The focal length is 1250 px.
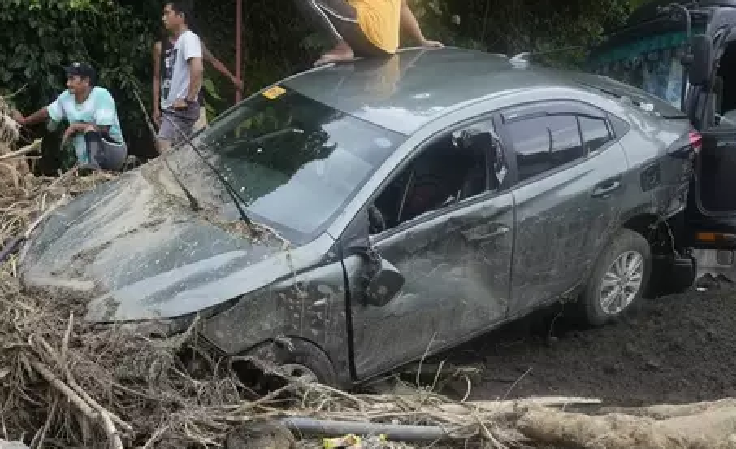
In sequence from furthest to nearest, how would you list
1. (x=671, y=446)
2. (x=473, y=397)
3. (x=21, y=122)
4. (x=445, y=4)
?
(x=445, y=4), (x=21, y=122), (x=473, y=397), (x=671, y=446)

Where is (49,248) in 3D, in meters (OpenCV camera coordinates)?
(-1.73, 0.13, 6.74)

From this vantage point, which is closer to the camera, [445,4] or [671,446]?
[671,446]

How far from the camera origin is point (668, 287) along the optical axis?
8.50 metres

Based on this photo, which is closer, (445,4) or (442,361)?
(442,361)

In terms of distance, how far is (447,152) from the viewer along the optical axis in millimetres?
6901

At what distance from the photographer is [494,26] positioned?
12.7m

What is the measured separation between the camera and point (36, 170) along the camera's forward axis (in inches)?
414

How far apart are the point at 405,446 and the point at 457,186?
1587 millimetres

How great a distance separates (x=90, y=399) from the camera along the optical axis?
574cm

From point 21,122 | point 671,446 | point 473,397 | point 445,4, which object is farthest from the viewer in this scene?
point 445,4

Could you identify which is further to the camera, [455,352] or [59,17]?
[59,17]

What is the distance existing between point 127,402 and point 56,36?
17.9ft

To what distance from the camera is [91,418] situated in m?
5.71

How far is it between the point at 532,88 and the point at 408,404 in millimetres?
2209

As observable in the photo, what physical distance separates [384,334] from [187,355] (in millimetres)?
1098

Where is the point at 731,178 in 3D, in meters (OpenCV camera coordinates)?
(2.43, -0.31, 8.39)

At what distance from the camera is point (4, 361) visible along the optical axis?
594 centimetres

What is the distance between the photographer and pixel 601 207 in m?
7.53

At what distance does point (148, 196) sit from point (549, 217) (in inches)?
90.6

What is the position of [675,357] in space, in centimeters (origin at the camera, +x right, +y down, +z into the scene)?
(185, 80, 757)

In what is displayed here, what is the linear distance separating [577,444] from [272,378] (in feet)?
4.96

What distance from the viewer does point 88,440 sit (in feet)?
18.9
